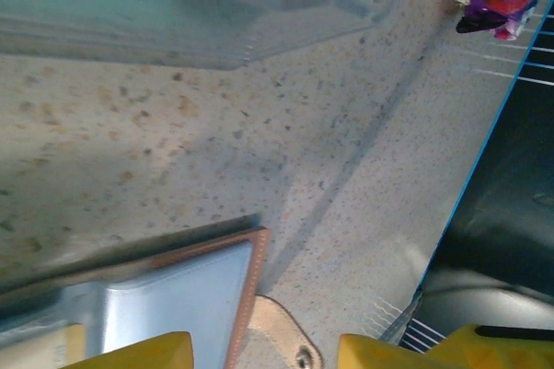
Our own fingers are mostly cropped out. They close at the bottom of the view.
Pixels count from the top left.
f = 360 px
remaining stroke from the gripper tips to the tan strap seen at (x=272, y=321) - 7 centimeters
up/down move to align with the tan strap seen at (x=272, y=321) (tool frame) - 5 centimeters down
